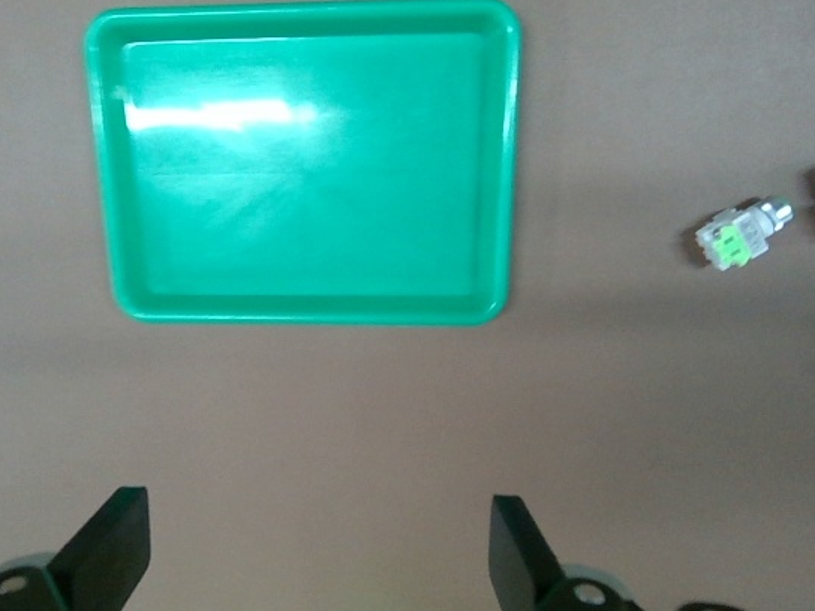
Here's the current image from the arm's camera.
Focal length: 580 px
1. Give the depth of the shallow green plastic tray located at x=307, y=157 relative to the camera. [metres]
Roughly 0.486m from the viewpoint.
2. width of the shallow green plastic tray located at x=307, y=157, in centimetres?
Probably around 33.7cm.
